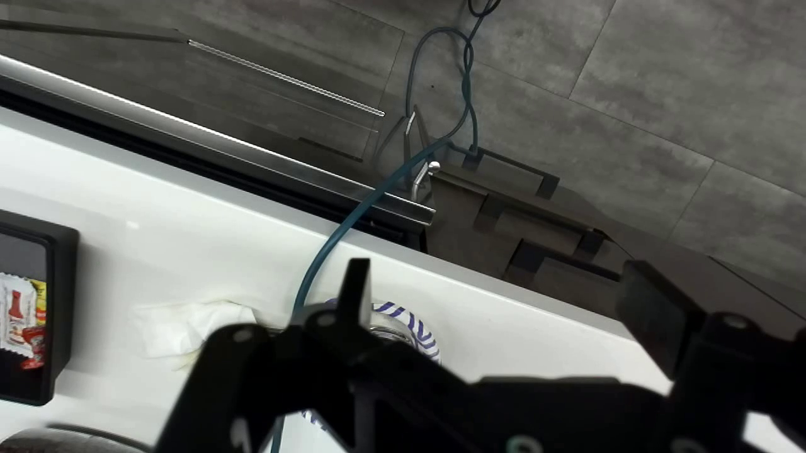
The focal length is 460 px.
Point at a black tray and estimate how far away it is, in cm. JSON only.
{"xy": [63, 314], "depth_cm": 41.2}
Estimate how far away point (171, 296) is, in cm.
43.7
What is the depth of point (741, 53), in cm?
117.9
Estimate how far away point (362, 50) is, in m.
1.187
